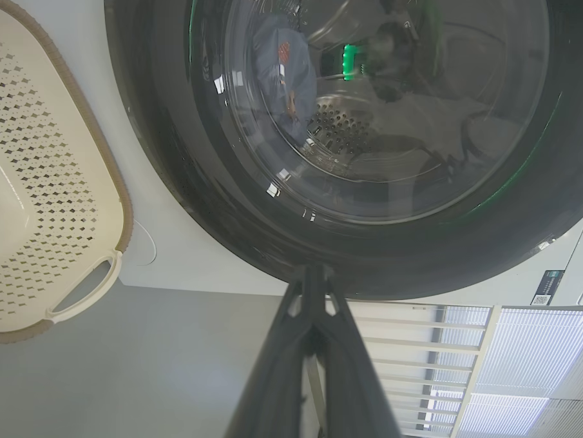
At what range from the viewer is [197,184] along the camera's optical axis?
1.251ft

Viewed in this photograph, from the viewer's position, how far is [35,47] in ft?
1.110

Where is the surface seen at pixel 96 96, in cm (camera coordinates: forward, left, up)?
(37.8, 22.2, 14.1)

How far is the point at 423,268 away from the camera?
34.6 centimetres

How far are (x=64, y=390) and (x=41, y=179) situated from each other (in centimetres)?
30.2

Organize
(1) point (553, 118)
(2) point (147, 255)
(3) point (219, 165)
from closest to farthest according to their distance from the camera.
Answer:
(1) point (553, 118)
(3) point (219, 165)
(2) point (147, 255)

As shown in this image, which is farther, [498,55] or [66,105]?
[66,105]

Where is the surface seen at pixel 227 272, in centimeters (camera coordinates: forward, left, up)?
(48.9, 9.5, -8.1)

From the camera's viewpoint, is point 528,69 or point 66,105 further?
point 66,105

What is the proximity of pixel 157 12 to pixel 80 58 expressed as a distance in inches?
5.01

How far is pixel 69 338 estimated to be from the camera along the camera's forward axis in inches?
18.97

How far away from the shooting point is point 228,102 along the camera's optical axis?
0.347m

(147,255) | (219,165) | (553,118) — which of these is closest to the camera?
(553,118)

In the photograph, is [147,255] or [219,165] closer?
[219,165]

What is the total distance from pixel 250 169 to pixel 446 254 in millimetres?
240

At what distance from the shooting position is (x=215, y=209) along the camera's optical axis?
0.390 m

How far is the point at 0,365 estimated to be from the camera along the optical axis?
0.391m

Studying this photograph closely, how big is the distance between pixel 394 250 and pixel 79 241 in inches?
14.62

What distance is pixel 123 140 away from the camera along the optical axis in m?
0.403

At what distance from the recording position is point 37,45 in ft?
1.106

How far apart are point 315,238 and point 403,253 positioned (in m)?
0.103

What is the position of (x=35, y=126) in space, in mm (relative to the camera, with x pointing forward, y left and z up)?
(391, 303, 109)

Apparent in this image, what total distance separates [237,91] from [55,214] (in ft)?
0.916
